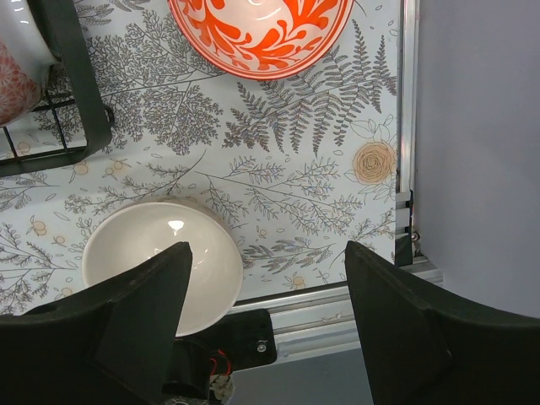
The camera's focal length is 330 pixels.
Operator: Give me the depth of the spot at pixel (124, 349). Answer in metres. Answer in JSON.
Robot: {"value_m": 0.084}
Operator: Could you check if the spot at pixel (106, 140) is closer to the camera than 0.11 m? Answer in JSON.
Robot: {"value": false}
